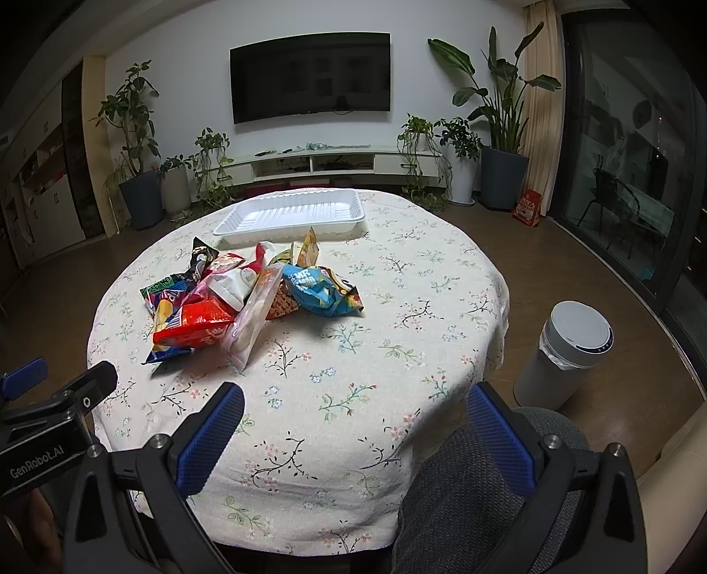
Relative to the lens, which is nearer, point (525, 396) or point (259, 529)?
point (259, 529)

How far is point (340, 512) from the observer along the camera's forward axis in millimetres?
172

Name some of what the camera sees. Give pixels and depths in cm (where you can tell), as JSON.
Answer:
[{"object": "white bin", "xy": [570, 353], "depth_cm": 47.1}, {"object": "grey-clad knee", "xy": [477, 498]}]

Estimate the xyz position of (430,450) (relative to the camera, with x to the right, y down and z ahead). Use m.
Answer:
(0.073, 0.137, 0.225)

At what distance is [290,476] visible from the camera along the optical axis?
0.17m

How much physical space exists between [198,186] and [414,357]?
2340 millimetres

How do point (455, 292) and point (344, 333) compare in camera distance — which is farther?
point (455, 292)

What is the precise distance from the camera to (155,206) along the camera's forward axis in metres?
1.87

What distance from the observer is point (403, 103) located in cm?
174.5

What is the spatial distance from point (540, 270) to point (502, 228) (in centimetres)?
55.7

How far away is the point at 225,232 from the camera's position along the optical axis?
0.46 metres

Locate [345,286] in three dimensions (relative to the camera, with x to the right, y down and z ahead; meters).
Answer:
(-0.009, -0.021, 0.288)

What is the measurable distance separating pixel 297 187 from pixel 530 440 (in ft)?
7.53

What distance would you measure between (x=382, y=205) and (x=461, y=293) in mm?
332

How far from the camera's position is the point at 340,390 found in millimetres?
222

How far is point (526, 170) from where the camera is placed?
1.87 metres

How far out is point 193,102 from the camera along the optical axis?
5.068 ft

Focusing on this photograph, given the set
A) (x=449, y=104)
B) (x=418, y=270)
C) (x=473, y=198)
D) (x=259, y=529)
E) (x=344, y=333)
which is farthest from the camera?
(x=473, y=198)
